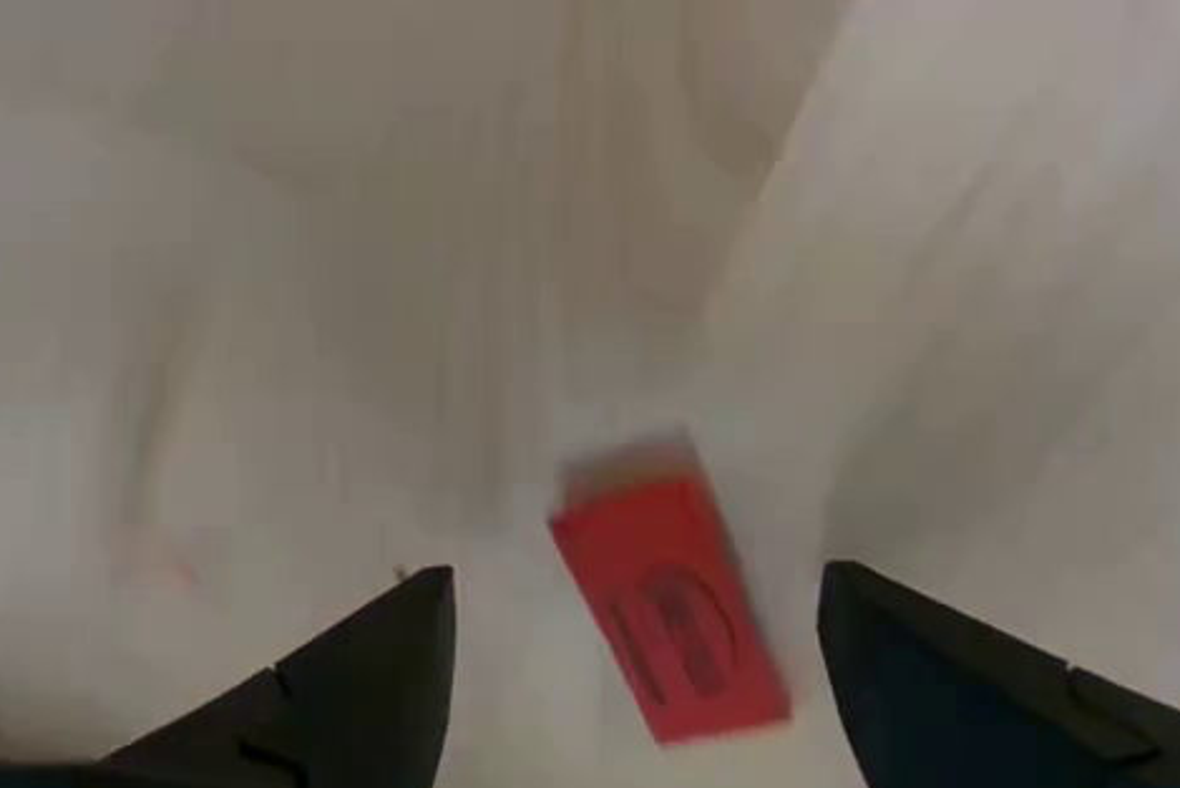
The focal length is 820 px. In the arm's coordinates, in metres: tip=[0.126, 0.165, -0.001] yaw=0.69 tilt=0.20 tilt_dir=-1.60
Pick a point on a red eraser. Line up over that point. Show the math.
Red eraser: pixel (667, 618)
Going straight down, the gripper lands at: (639, 560)
Offset right in the image ≈ 0.005 m
Offset up in the image ≈ -0.009 m
Image right, in the arm's axes = (cos(yaw), sin(yaw)) = (cos(0.69), sin(0.69)) = (0.771, 0.637)
Image up, in the arm's axes = (-sin(yaw), cos(yaw)) = (-0.637, 0.771)
Move = offset right × image right + offset up × image up = 0.005 × (0.771, 0.637) + (-0.009) × (-0.637, 0.771) = (0.010, -0.004) m
Target = tip + move = (0.126, 0.165) + (0.010, -0.004) = (0.136, 0.161) m
Length of the move = √(0.010² + (-0.004)²) = 0.011 m
Lined up already (within 0.02 m)? 0.011 < 0.02, so yes
